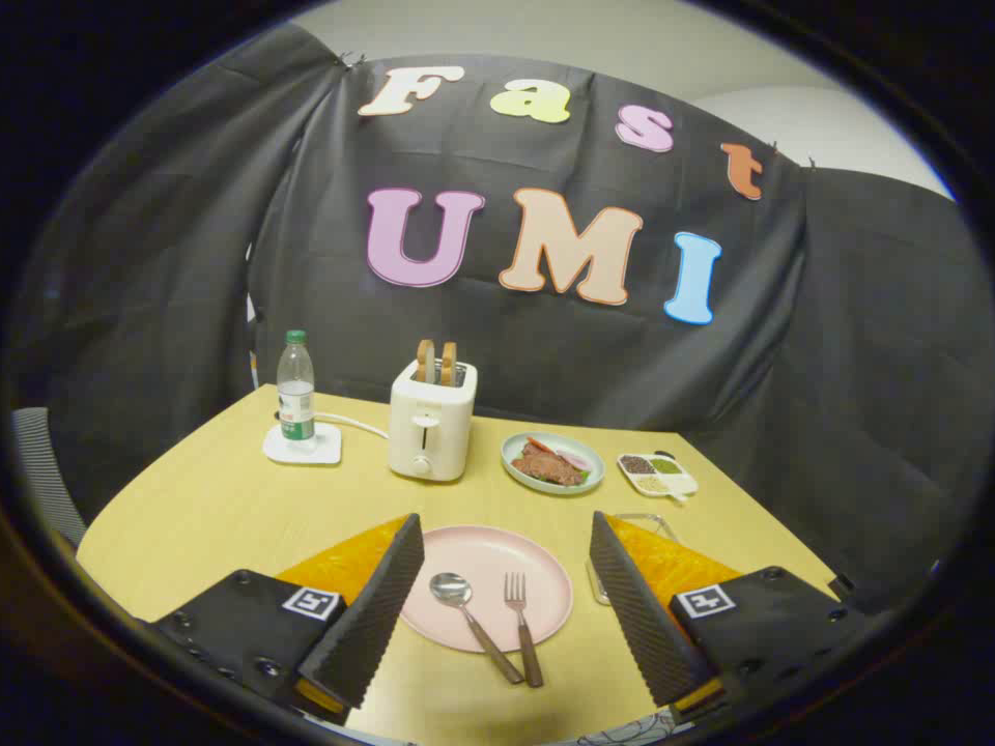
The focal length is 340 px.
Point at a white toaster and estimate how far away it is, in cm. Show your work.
Location: (431, 407)
Edge pixels: (391, 413), (470, 424)
Apparent size = sqrt((470 - 391)^2 + (424 - 413)^2) = 80 px
Actual size: about 11.8 cm
Depth = focal length * actual size / apparent size = 340 * 11.8 / 80 = 50.2 cm
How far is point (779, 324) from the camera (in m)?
0.861
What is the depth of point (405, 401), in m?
0.463
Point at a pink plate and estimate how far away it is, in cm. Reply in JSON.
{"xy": [478, 552], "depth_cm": 36.6}
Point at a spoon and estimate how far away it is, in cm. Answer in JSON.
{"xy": [450, 586], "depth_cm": 29.8}
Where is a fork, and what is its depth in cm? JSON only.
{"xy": [514, 578], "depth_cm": 33.4}
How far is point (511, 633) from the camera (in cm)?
25.2
